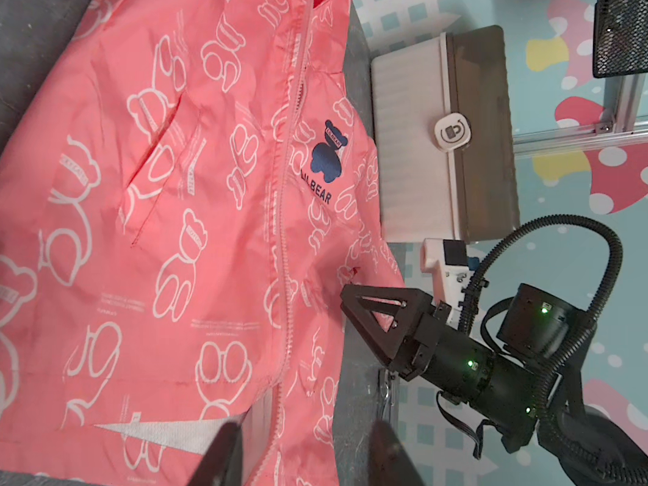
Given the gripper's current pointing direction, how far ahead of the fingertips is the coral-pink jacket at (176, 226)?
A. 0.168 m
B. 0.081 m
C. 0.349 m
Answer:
A.
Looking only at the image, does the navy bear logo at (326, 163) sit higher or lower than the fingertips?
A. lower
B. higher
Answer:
B.
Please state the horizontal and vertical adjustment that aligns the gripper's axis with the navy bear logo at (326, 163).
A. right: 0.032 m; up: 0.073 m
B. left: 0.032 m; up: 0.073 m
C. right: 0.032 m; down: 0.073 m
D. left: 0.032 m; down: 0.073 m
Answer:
C.
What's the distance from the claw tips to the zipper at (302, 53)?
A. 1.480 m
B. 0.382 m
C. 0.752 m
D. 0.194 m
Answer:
B.
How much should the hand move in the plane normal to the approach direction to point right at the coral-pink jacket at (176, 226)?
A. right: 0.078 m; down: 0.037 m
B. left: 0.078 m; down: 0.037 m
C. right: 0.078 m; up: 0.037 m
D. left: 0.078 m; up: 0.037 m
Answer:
B.
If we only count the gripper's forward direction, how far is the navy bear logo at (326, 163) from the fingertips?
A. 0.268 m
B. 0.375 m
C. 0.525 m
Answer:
B.
